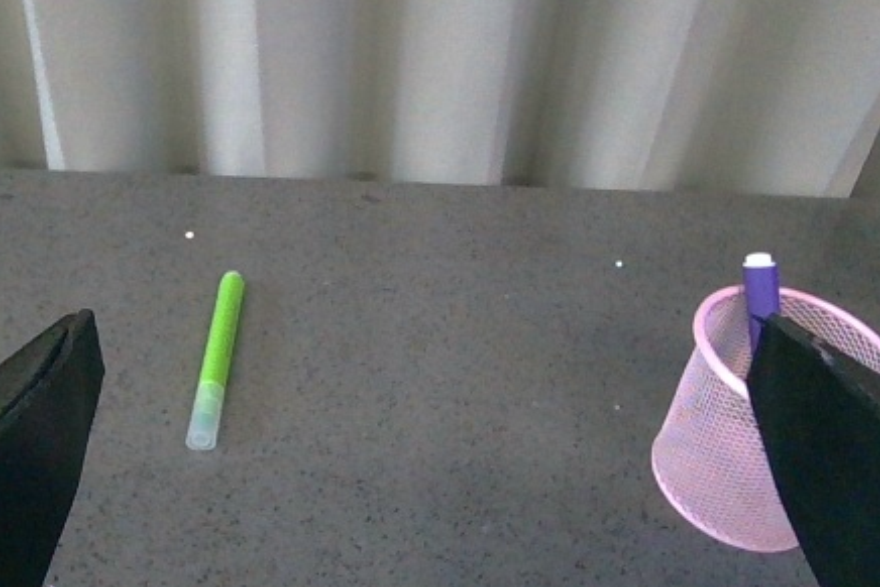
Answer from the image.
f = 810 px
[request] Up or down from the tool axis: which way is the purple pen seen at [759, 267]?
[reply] Down
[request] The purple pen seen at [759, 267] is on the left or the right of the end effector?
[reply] Right
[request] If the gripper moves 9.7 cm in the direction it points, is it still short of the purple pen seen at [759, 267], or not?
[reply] Yes
